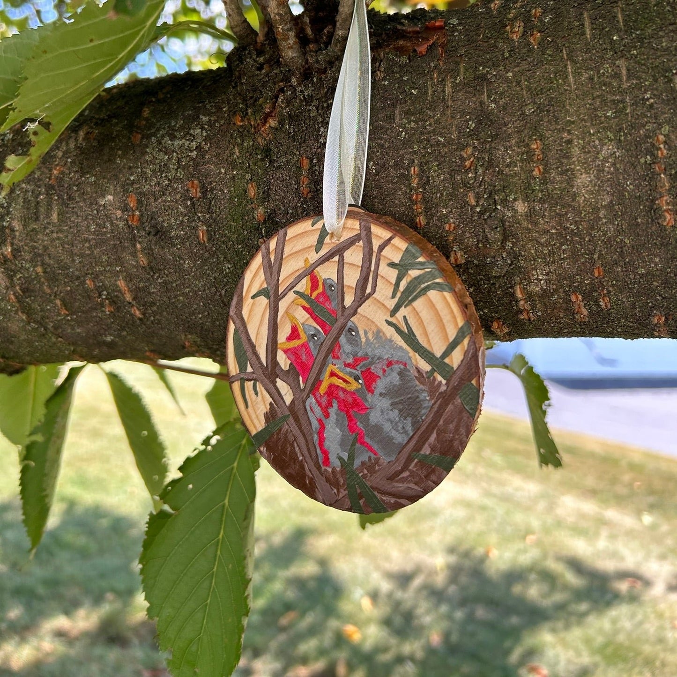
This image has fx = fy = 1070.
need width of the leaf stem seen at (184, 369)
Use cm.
0.2 cm.
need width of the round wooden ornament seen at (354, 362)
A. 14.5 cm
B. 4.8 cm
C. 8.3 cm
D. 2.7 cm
C
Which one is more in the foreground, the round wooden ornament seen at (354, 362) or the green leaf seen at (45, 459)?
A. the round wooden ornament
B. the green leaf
A
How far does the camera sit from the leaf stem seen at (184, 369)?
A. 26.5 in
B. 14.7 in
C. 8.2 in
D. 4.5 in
B
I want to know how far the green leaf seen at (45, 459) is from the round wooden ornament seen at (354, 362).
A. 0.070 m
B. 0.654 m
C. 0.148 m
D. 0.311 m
C
